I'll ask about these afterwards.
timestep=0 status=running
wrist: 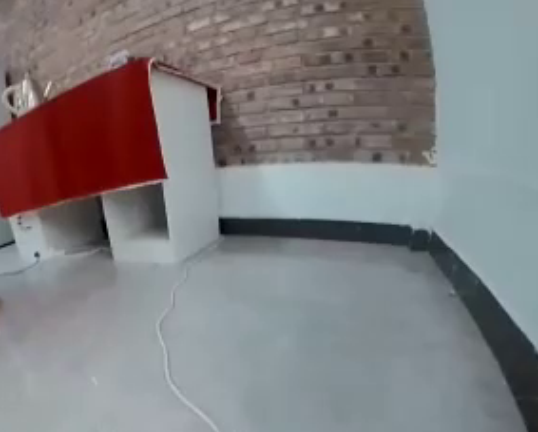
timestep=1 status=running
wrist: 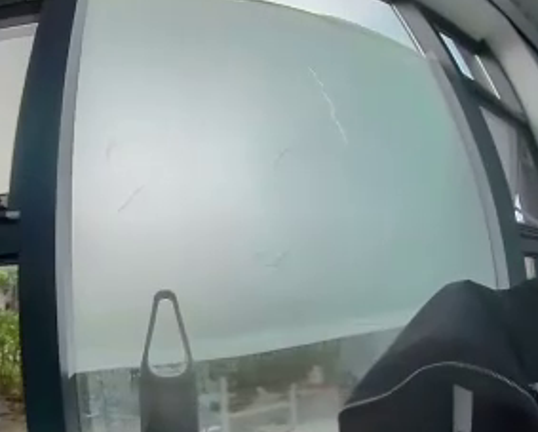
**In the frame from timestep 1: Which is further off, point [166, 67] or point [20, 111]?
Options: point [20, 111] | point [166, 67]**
point [166, 67]

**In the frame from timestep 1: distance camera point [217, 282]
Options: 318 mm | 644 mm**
644 mm

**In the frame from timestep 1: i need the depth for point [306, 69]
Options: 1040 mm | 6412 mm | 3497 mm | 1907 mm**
1040 mm

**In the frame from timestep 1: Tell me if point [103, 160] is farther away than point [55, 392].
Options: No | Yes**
Yes

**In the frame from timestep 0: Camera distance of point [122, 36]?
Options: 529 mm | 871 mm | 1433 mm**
1433 mm

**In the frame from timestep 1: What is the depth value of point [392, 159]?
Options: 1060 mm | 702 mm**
1060 mm

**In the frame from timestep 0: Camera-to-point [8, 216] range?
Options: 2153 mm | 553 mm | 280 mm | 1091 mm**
1091 mm

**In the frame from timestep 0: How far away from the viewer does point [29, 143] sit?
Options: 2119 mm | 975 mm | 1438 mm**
975 mm

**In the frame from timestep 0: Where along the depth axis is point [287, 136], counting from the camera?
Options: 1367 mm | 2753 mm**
1367 mm

